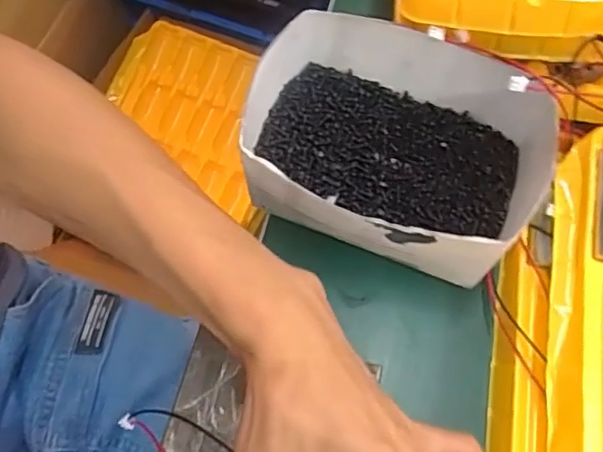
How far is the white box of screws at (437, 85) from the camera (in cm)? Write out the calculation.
Edge pixels: (249, 87), (544, 200)
Physical size: about 17.3 cm
Size in the image = sqrt((544 - 249)^2 + (200 - 87)^2) = 316 px
Focal length: about 590 px
Distance from the camera = focal length * physical size / size in the image = 590 * 17.3 / 316 = 32.3 cm
